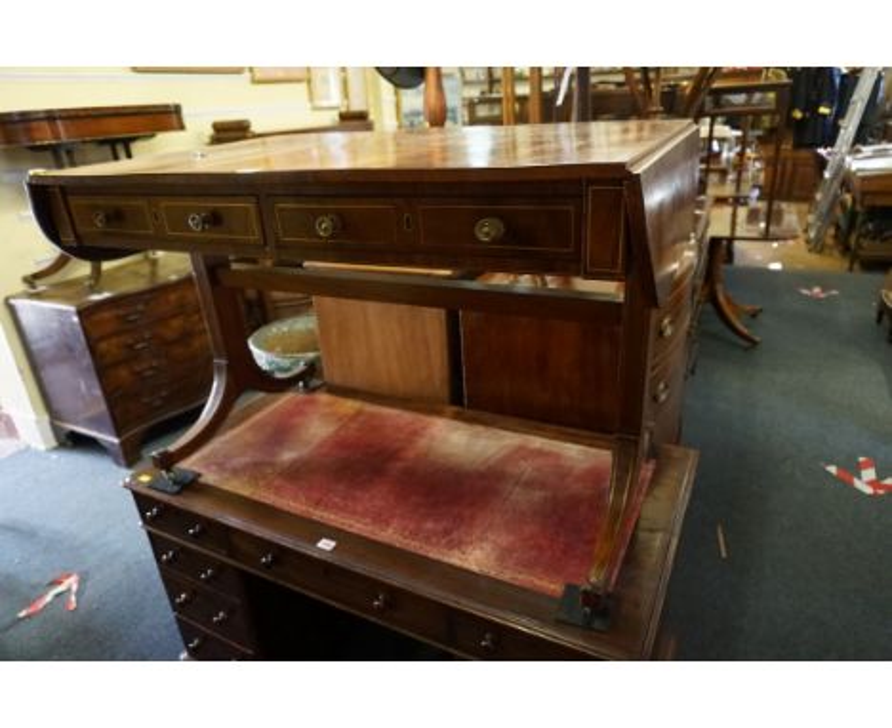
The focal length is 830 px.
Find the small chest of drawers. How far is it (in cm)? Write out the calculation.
Position in the image: (117, 351)
Edge pixels: (39, 382), (202, 319)
Span in pixels = √((202 − 39)² + (382 − 319)²) = 175 px
True span ≈ 73.1 cm
Distance = focal length × true span ÷ span in pixels = 830 × 73.1 ÷ 175 = 346.7 cm
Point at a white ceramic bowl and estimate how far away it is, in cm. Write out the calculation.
Position in the image: (284, 345)
Edge pixels: (254, 359), (315, 330)
Span in pixels = √((315 − 254)² + (359 − 330)²) = 68 px
True span ≈ 26.7 cm
Distance = focal length × true span ÷ span in pixels = 830 × 26.7 ÷ 68 = 325.9 cm
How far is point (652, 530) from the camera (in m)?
1.746
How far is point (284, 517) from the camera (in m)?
1.860
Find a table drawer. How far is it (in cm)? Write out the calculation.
Position in the image: (345, 587)
Edge pixels: (233, 544), (448, 629)
Span in pixels = √((448 − 233)² + (629 − 544)²) = 231 px
True span ≈ 49.2 cm
Distance = focal length × true span ÷ span in pixels = 830 × 49.2 ÷ 231 = 176.8 cm
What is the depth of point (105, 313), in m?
3.305
